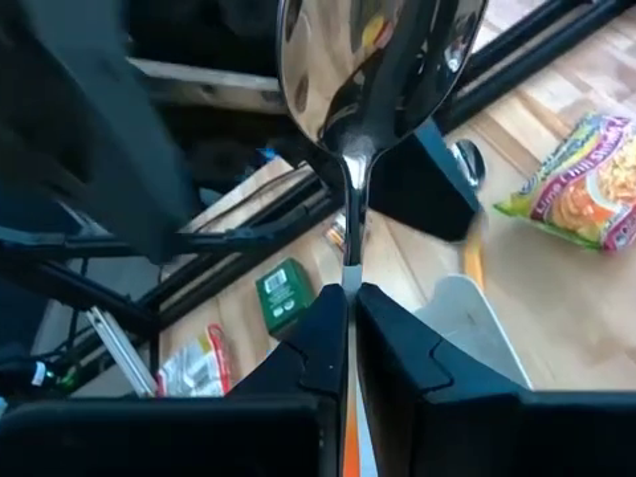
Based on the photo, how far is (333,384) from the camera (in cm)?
6.1

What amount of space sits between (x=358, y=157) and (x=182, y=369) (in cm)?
48.6

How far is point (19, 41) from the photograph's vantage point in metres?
0.089

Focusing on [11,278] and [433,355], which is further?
[11,278]

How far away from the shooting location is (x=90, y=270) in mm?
573

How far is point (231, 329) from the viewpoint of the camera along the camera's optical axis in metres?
0.557

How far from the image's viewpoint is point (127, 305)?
1.956ft

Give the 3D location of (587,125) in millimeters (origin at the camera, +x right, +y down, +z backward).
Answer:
(238, -100, -376)

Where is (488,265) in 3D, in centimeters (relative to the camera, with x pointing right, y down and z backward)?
(15.9, 2.5, -40.2)

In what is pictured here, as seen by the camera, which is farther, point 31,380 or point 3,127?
point 31,380

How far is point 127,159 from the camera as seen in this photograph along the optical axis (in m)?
0.078

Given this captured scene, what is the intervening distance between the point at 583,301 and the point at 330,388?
0.352 meters

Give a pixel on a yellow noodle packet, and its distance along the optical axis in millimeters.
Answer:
[612, 167], 325 millimeters

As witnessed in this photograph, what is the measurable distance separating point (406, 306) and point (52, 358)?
624 millimetres

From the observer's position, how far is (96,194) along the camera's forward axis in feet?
0.306

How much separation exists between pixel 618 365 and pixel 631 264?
0.268 feet

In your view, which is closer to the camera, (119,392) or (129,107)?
(129,107)

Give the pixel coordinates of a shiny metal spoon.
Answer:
(358, 66)

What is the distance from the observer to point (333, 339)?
0.075 m
